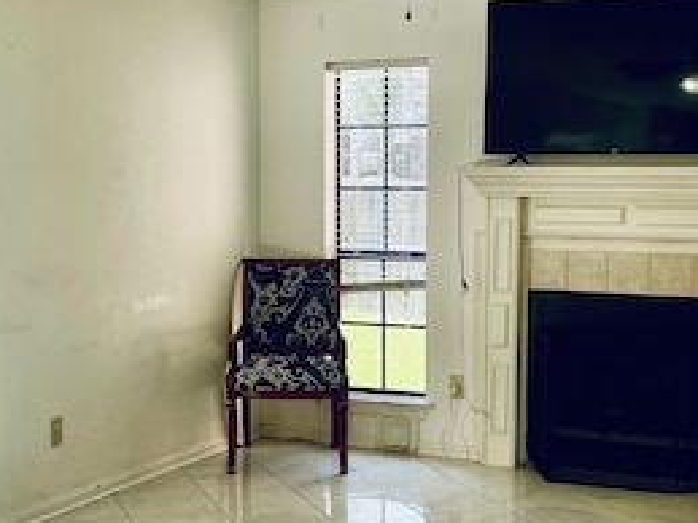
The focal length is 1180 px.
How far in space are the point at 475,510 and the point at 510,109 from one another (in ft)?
6.51

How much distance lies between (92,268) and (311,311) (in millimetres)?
1290

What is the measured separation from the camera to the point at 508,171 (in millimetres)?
5843

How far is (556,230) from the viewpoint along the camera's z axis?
593 centimetres

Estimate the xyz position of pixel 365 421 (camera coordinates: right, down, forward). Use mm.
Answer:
(85, 869, 6398)

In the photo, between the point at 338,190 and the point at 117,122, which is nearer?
the point at 117,122

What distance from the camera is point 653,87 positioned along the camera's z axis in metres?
5.62

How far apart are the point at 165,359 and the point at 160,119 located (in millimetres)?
1185

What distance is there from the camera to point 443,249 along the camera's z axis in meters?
6.20

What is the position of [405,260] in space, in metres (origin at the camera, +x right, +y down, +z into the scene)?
(0.30, -0.01, 6.36)

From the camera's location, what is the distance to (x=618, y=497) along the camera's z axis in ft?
18.1

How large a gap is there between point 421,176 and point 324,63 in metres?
0.81

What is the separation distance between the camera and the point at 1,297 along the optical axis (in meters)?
4.79

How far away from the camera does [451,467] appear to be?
6.03 meters

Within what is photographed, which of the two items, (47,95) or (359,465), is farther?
(359,465)

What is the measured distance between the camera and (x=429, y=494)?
551 centimetres

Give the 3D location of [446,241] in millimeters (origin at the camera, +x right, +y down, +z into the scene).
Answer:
(504, -105, 6192)

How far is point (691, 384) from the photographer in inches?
224

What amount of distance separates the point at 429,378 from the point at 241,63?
1975 mm

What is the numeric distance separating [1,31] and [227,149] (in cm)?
179

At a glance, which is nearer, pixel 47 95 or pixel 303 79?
pixel 47 95
